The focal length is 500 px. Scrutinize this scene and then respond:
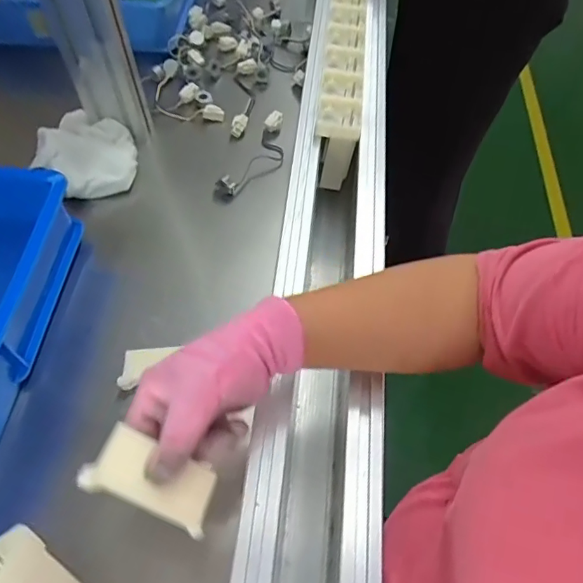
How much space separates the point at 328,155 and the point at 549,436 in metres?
0.465

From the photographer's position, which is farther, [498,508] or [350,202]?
[350,202]

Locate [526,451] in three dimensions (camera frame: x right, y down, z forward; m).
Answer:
(0.115, 0.079, 0.246)

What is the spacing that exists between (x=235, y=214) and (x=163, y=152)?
0.177 metres

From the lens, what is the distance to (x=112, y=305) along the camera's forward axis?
2.144 feet

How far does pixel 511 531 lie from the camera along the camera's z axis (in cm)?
22.8

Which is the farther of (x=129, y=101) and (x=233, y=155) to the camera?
(x=233, y=155)

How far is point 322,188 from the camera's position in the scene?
65.3cm

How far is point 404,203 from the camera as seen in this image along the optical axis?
4.879ft

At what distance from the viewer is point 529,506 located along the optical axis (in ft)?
0.741

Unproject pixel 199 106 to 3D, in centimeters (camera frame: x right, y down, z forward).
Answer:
(-14.8, -29.9, 81.1)

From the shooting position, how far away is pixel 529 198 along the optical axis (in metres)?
1.659

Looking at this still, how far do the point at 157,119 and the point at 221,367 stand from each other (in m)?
0.603

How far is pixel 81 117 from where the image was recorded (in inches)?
29.54

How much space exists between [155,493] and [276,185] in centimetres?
52.1

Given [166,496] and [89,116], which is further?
[89,116]

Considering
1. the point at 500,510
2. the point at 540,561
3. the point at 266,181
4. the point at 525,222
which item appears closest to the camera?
the point at 540,561

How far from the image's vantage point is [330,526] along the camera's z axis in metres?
0.466

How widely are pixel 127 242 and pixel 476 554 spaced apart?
571 mm

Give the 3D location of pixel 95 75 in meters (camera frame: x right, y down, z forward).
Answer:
(-0.265, -0.293, 0.679)

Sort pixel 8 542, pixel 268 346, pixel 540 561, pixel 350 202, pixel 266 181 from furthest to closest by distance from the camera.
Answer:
pixel 266 181 > pixel 350 202 > pixel 268 346 > pixel 8 542 > pixel 540 561

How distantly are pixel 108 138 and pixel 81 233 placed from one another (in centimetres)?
17.6

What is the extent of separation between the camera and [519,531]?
0.223 m
